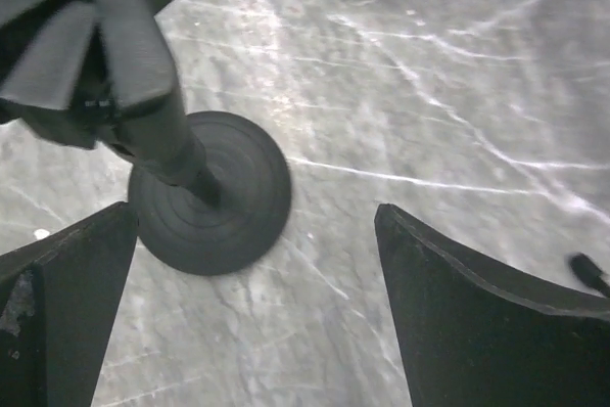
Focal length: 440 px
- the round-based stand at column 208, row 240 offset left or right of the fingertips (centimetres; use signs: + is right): -3.4
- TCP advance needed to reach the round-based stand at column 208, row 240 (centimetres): 6.4
